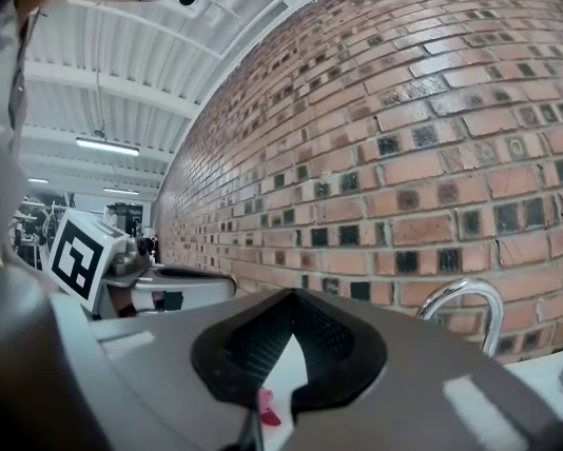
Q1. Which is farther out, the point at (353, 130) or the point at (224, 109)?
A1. The point at (224, 109)

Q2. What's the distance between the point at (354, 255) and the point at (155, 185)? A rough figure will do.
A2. 5335 mm

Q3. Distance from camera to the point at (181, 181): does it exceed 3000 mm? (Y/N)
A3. N

